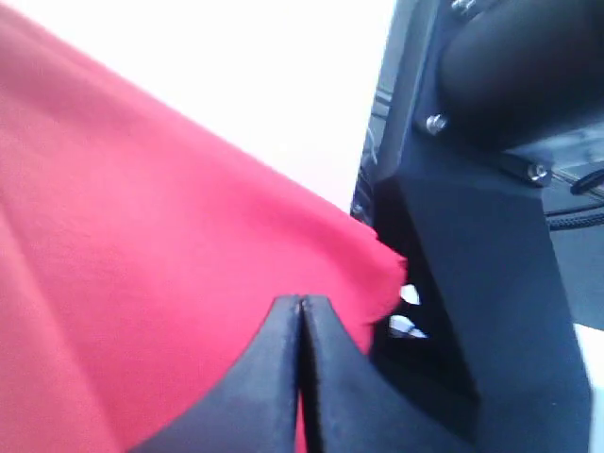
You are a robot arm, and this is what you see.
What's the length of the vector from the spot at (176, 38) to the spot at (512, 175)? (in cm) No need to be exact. 21
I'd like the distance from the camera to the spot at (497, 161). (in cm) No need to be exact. 29
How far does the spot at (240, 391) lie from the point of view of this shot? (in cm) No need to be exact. 7
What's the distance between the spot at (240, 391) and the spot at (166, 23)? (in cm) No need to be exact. 20
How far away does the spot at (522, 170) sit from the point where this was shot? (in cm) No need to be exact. 29
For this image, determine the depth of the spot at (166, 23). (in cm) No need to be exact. 22
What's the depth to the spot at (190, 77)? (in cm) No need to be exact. 22
